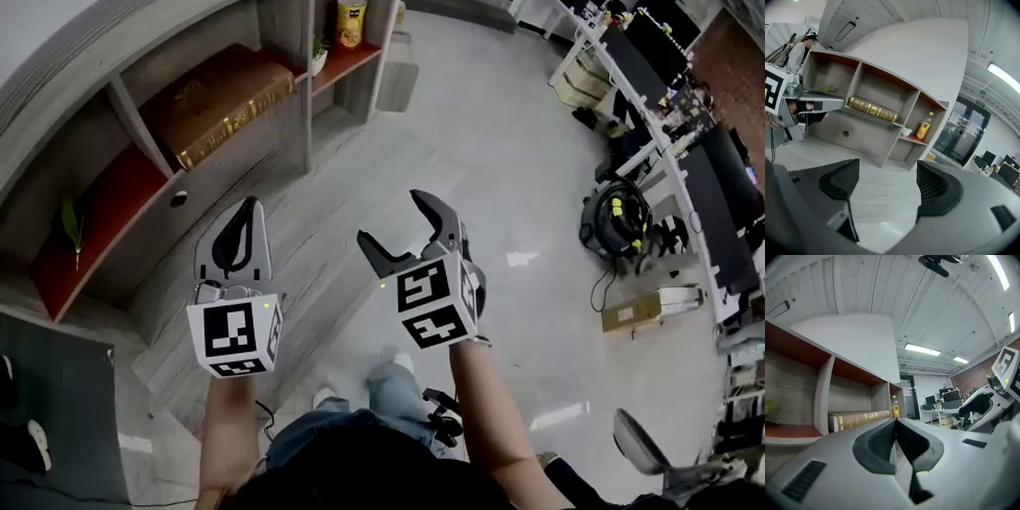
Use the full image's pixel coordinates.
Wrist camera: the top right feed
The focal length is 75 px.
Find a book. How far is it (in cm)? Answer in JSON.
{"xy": [873, 109], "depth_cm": 31.3}
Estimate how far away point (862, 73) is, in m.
0.35
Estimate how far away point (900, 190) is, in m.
0.36
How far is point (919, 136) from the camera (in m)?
0.50
